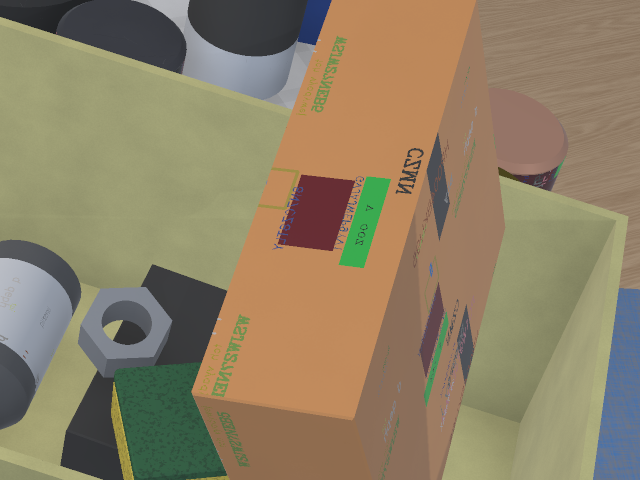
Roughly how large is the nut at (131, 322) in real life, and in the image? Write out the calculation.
Real size ≈ 4.2 cm
Edge pixels: (88, 356), (158, 303)
Apparent size = √((158 − 88)² + (356 − 303)²) = 88 px
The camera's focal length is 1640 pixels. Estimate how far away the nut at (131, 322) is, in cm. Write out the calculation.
Depth = focal length × real size / apparent size = 1640 × 4.2 / 88 = 78.3 cm
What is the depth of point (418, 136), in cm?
63.9
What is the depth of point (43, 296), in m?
0.861
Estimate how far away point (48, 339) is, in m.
0.857
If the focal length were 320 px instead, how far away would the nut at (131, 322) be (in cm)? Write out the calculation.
Depth = focal length × real size / apparent size = 320 × 4.2 / 88 = 15.3 cm
